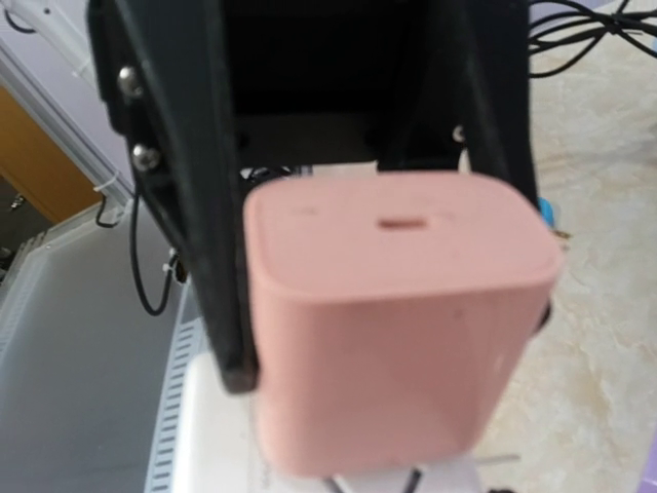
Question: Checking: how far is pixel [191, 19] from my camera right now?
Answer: 7.8 cm.

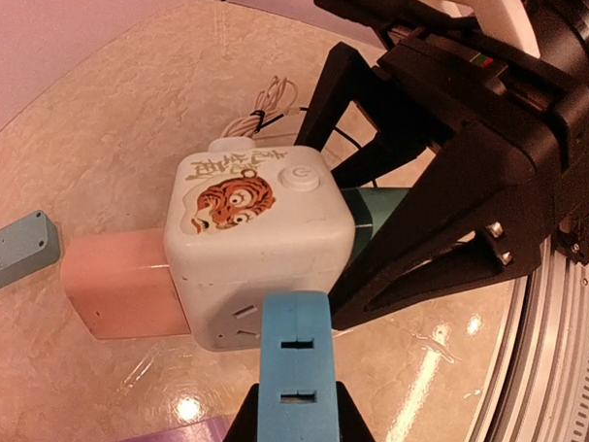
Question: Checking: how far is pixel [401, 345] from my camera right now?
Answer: 28.5 cm.

